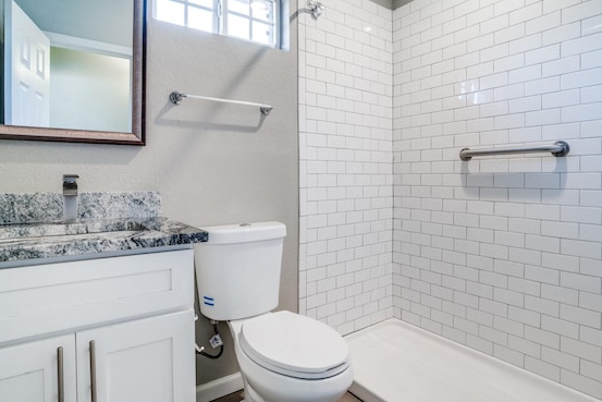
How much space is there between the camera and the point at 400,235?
2.40 meters

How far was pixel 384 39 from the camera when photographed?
232 cm

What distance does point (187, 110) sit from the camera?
5.16 ft

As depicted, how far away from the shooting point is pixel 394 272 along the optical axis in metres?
2.44

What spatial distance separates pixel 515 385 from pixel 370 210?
1.18 meters

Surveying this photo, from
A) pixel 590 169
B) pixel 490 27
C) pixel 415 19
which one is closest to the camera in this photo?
pixel 590 169

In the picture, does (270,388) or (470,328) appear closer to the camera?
(270,388)

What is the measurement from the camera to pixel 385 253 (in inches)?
94.7

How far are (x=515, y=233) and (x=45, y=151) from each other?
7.19 ft

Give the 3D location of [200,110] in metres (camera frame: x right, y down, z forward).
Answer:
(-0.47, -0.43, 1.61)

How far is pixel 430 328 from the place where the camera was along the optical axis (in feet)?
7.35

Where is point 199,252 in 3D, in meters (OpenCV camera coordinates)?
(-0.45, 0.22, 1.53)

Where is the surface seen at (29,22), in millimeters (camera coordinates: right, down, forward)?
(-1004, -662, 1255)

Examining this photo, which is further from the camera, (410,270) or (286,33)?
(410,270)

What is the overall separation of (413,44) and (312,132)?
97 centimetres

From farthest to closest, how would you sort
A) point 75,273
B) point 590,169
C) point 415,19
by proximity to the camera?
point 415,19 > point 590,169 > point 75,273

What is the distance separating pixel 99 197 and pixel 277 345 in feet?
2.97

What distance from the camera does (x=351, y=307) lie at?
222 cm

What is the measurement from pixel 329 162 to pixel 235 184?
62 centimetres

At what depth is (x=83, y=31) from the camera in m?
1.35

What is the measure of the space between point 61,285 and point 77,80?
2.81 feet

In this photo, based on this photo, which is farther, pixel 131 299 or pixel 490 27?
pixel 490 27

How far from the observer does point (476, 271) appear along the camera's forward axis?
2.00 metres
